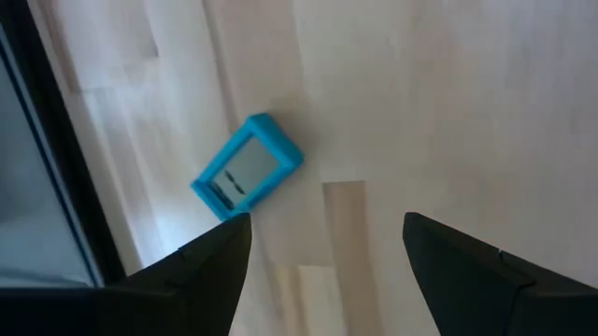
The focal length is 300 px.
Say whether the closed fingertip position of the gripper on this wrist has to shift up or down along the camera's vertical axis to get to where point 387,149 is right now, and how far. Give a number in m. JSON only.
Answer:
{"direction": "up", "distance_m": 0.029}

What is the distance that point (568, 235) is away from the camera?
0.130 meters

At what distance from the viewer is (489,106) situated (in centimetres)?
12.5

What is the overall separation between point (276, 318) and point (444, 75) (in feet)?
0.598

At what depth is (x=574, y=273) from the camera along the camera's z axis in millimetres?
135

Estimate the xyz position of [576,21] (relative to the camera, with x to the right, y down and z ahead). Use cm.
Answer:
(9.8, -5.4, 10.7)

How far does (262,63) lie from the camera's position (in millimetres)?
153

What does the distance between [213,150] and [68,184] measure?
12.6cm

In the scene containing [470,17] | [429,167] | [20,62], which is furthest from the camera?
[20,62]

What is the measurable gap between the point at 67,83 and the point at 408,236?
236 mm

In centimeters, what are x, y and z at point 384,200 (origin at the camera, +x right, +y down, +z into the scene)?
(4.2, 1.5, 15.4)

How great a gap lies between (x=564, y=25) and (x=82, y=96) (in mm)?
262

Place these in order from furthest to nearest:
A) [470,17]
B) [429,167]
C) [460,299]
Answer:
[429,167], [470,17], [460,299]

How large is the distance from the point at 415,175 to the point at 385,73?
0.163 ft

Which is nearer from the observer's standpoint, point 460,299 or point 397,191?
point 460,299

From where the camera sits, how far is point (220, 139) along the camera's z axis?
17.6 cm

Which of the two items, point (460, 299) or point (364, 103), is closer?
point (460, 299)

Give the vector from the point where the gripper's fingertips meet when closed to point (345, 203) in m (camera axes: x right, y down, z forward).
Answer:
(0.013, -0.002, 0.053)

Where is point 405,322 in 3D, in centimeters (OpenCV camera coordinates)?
(6.0, 8.8, 17.4)

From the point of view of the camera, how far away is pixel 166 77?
6.90 inches

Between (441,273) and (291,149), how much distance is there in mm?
93

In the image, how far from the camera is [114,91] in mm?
193

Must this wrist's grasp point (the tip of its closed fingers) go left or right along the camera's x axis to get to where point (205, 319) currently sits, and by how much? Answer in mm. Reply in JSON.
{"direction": "left", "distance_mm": 32}

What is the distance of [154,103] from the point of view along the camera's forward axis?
0.605 feet

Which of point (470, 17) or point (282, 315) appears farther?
point (282, 315)

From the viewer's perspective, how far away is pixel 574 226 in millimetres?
128

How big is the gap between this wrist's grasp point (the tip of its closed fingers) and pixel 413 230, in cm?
2.9
